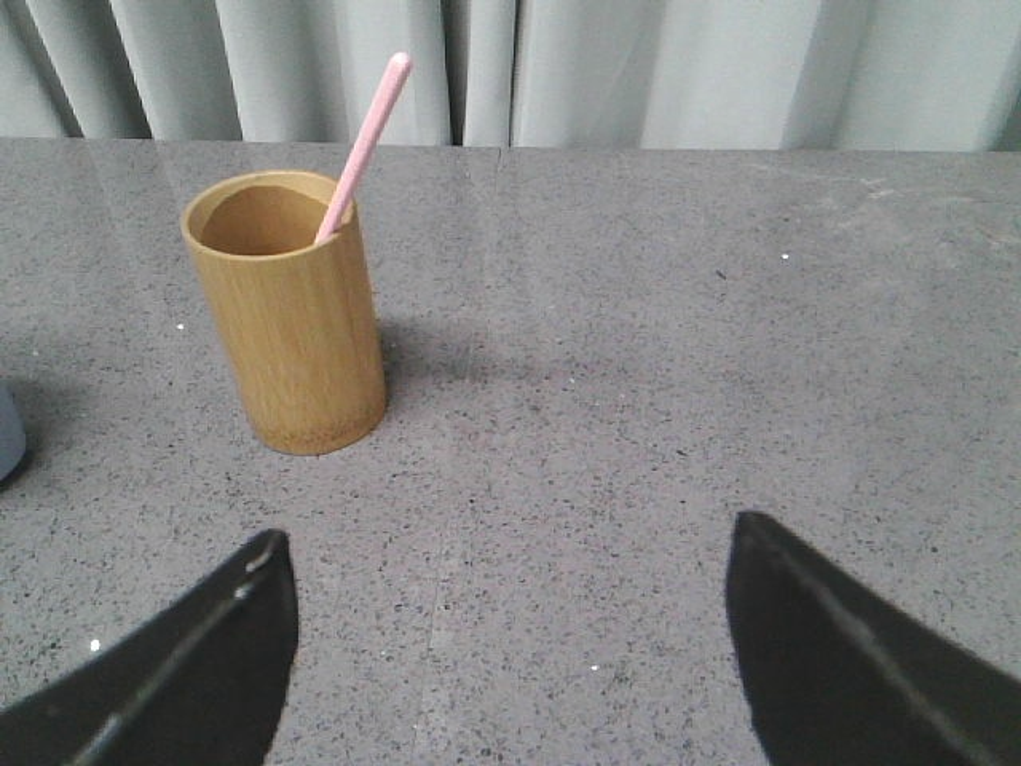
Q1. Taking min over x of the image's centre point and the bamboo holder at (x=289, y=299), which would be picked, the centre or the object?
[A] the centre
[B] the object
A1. [B] the object

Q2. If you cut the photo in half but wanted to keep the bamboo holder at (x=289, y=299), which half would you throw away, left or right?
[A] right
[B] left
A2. [A] right

